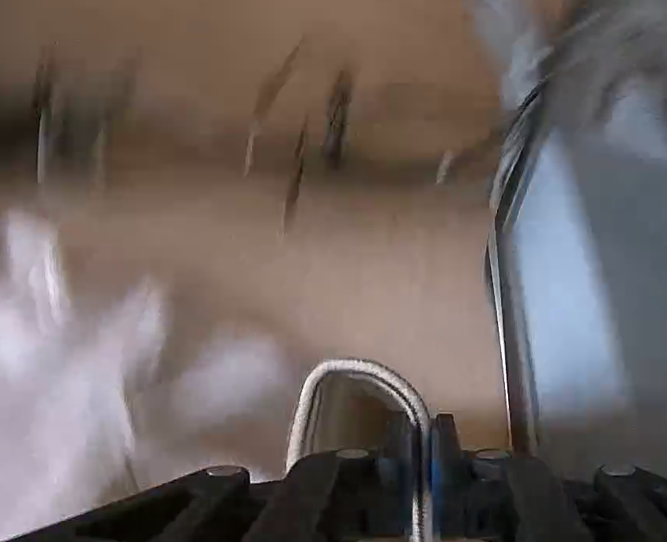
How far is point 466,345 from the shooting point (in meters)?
0.356

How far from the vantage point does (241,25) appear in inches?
15.83

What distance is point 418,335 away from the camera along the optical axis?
35.7 cm

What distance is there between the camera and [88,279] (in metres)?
0.355

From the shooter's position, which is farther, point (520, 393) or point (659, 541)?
point (520, 393)

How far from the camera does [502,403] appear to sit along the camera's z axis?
325 mm

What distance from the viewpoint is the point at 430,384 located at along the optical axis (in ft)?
1.085

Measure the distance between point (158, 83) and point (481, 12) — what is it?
9.84 inches

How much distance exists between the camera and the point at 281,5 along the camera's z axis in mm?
390

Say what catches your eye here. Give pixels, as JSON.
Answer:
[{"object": "sleeve cuff", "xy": [362, 383]}]

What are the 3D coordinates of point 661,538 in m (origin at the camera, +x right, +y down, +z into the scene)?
(0.039, 0.033, 0.058)

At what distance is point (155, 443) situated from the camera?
0.279m

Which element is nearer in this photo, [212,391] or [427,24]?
[212,391]

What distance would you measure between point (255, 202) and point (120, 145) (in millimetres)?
135

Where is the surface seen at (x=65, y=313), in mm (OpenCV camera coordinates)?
(-165, 24, 331)

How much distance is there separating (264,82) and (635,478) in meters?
0.403

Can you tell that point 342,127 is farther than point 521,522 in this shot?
Yes

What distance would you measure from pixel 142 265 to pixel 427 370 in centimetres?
19.3
